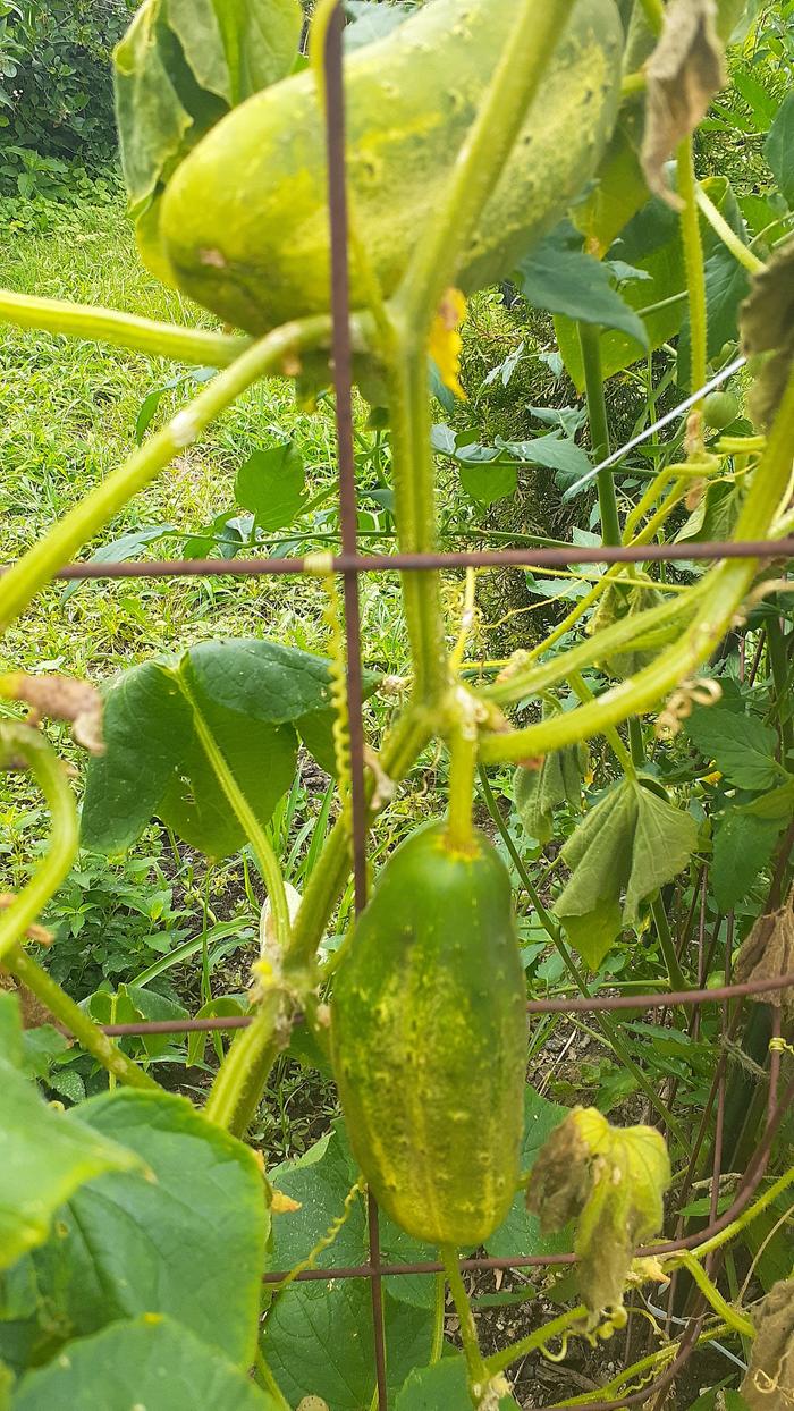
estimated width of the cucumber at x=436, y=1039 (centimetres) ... 5.9
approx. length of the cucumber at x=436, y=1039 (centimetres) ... 12.8
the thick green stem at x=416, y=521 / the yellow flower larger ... thick green stem
